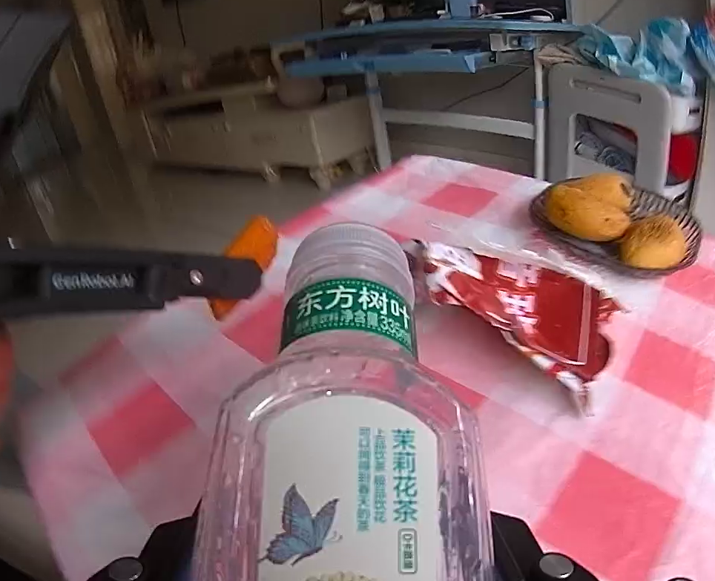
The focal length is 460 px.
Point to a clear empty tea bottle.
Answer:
(346, 539)

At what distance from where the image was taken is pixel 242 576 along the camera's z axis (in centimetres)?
6.3

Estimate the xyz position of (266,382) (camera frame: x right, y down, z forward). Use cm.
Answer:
(-1.9, 1.9, 9.1)

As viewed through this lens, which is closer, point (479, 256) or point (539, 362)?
point (539, 362)

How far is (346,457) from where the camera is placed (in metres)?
0.08

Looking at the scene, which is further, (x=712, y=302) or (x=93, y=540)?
(x=712, y=302)

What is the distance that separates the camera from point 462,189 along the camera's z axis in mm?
428

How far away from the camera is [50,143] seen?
12.785 feet

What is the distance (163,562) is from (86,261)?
0.253ft

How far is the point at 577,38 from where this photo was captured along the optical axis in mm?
1013

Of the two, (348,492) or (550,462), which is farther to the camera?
(550,462)

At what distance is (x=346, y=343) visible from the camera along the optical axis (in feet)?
0.34

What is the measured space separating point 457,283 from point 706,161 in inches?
42.11

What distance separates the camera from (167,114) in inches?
84.48

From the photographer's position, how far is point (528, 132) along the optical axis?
1193 mm

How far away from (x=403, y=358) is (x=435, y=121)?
1453mm

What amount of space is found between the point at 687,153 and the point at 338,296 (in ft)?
3.80

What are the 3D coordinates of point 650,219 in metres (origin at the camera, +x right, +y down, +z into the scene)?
(0.221, -0.063, 0.292)
